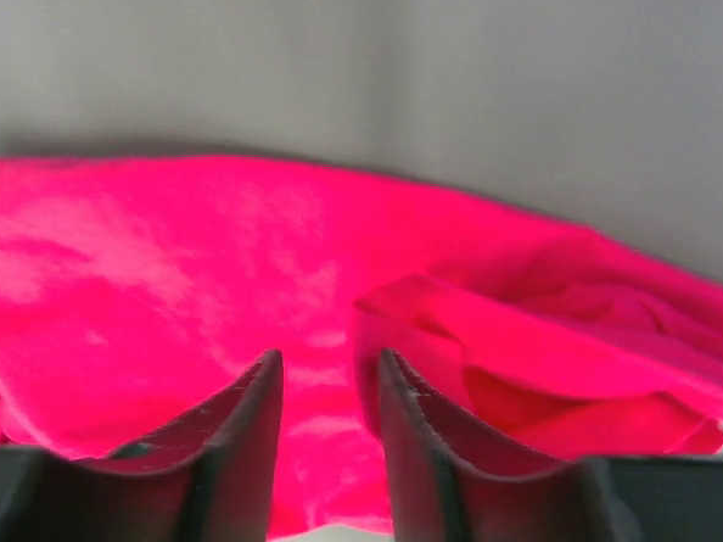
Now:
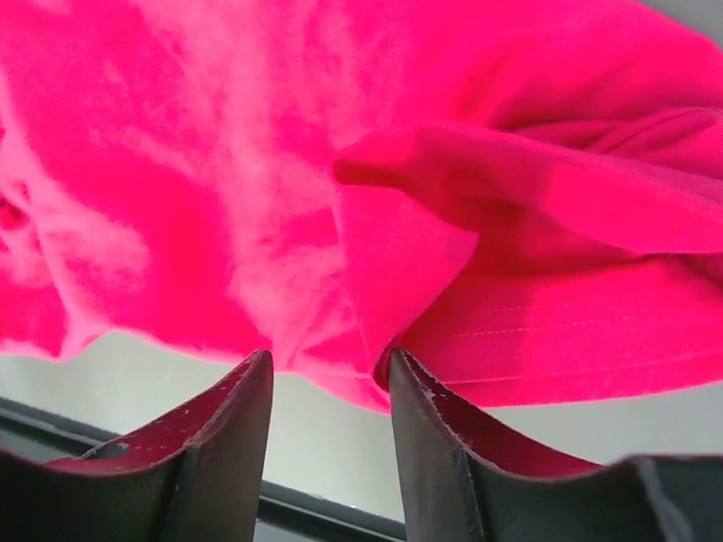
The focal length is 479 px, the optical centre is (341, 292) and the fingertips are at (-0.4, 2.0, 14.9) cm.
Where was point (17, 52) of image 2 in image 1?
[3, 353]
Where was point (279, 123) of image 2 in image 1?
[251, 332]
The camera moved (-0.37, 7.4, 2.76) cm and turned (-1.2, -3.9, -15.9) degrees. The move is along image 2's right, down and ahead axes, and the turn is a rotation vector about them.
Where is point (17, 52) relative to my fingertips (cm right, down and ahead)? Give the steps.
Match in image 1: (3, 353)
Lens distortion: small
With the camera's turn undone = (3, 353) rotated by (1.2, 3.9, 15.9) degrees = (47, 254)
Disparity in y = 254 - 52 = 202 px
Pixels from centre = 254 - 292 = -38 px
Depth = (focal length × move down - pixels from centre × move ahead) / disparity = (479 × 7.4 - (-38) × 2.76) / 202 = (3544.6 - (-104.88)) / 202 = 3649.48 / 202 = 18.1 cm
Right of the camera ≈ -12.5 cm
Down from the camera ≈ -9.3 cm
Offset = (right, down, depth) - fingertips = (-12.5, -9.3, 18.1) - (-0.4, 2.0, 14.9) = (-12.1, -11.3, 3.2) cm
Between the fingers? no
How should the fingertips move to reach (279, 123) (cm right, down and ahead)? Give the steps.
Match in image 1: (251, 332)
Lens distortion: small
With the camera's turn undone = (251, 332) rotated by (1.2, 3.9, 15.9) degrees = (278, 300)
Disparity in y = 300 - 123 = 177 px
Pixels from centre = 300 - 292 = 8 px
Depth = (focal length × move down - pixels from centre × move ahead) / disparity = (479 × 7.4 - 8 × 2.76) / 177 = (3544.6 - 22.08) / 177 = 3522.52 / 177 = 19.9 cm
Right of the camera = (x - centre x) × depth / focal length = (279 - 341) × 19.9 / 479 = -2.6 cm
Down from the camera = (y - centre y) × depth / focal length = (123 - 292) × 19.9 / 479 = -7.0 cm
Offset = (right, down, depth) - fingertips = (-2.6, -7.0, 19.9) - (-0.4, 2.0, 14.9) = (-2.2, -9.0, 5.0) cm
Between the fingers? no
